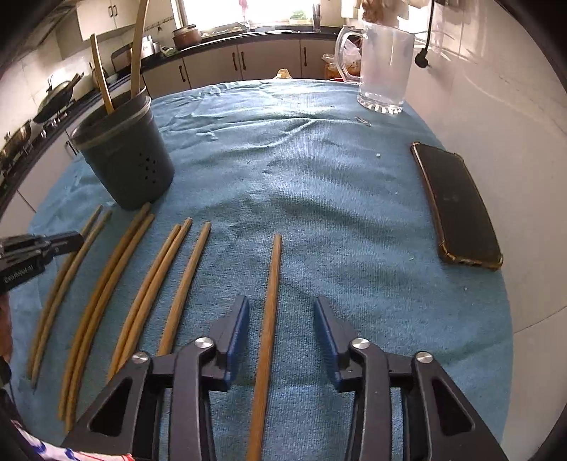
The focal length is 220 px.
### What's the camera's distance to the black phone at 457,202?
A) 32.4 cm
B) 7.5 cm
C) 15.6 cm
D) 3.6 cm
C

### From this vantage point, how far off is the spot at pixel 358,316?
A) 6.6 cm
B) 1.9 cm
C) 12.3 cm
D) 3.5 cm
C

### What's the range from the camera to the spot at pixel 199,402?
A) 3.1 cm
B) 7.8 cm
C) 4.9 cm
C

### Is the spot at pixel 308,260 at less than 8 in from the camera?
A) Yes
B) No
A

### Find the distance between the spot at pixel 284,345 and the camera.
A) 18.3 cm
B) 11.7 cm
B

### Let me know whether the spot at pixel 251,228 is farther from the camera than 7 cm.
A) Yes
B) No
A

